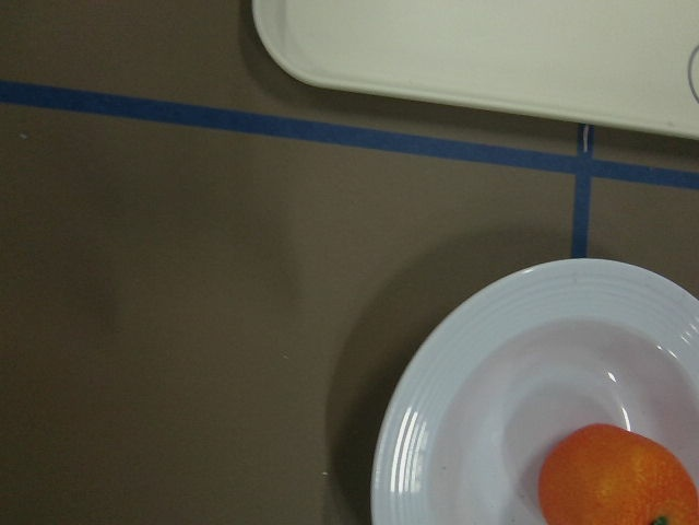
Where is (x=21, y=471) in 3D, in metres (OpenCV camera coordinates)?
(-0.154, 0.096, 0.236)

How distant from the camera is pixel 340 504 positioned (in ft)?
0.863

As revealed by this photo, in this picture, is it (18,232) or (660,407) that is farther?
(660,407)

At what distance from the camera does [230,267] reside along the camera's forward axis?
252mm

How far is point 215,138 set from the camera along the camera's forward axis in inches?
9.87

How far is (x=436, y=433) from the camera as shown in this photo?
24.3 cm

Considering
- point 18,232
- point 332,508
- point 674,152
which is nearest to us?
point 18,232

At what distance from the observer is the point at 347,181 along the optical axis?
263mm

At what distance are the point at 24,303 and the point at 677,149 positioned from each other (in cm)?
36.0

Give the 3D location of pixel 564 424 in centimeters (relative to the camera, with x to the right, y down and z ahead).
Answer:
(11.7, 8.7, 27.7)

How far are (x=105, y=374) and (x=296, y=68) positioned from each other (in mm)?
173

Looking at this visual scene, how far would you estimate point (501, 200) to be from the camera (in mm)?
278

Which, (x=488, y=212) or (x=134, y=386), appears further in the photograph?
(x=488, y=212)

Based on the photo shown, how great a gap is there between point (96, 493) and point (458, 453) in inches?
7.00

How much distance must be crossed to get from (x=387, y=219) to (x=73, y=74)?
16.6 centimetres

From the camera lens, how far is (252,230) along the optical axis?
25.4 cm

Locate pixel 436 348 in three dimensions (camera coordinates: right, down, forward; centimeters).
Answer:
(4.0, 3.9, 23.7)

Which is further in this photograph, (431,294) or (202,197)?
(431,294)

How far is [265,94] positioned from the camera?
255mm

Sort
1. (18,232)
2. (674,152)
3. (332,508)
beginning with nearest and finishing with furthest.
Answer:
(18,232) < (332,508) < (674,152)

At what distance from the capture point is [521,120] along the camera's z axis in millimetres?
280

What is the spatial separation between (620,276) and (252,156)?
19.3 cm

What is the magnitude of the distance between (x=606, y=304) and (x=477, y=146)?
0.105m
